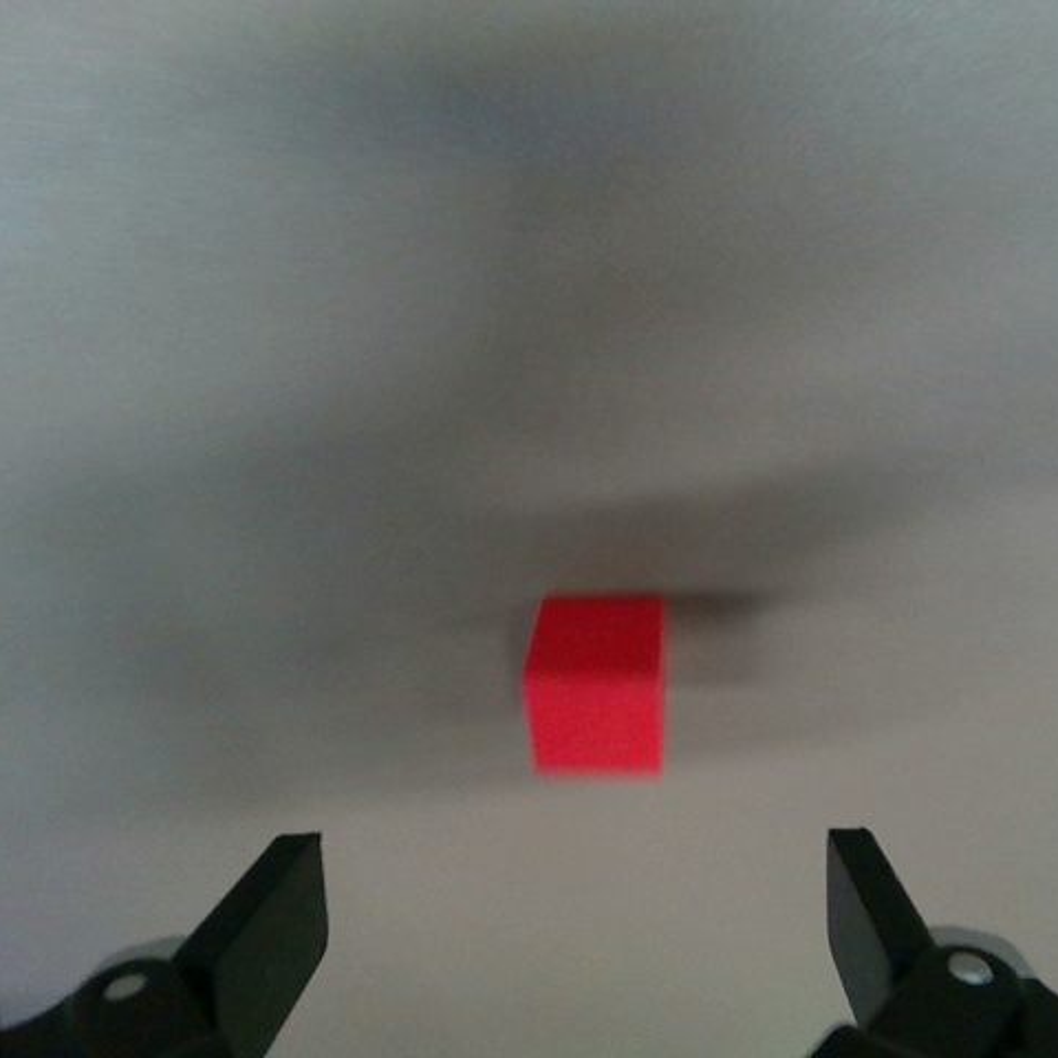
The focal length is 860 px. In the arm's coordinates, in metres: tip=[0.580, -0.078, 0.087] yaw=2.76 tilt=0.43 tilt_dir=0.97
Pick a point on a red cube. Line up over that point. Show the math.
Red cube: at (596, 682)
Going straight down, the gripper lands at: (624, 568)
Error right in the picture ~ -0.004 m
Error up in the picture ~ -0.014 m
Picture right, in the arm's axes = (cos(yaw), sin(yaw)) = (cos(2.76), sin(2.76)) = (-0.928, 0.372)
Picture up, in the arm's axes = (-sin(yaw), cos(yaw)) = (-0.372, -0.928)
Move = error right * picture right + error up * picture up = -0.004 * (-0.928, 0.372) + (-0.014) * (-0.372, -0.928) = (0.009, 0.012) m
New position = tip + move = (0.580, -0.078) + (0.009, 0.012) = (0.589, -0.066) m
Distance to move = sqrt(0.009**2 + 0.012**2) = 0.015 m
Lined up before moving (within 0.02 m)? 0.015 < 0.02, so yes
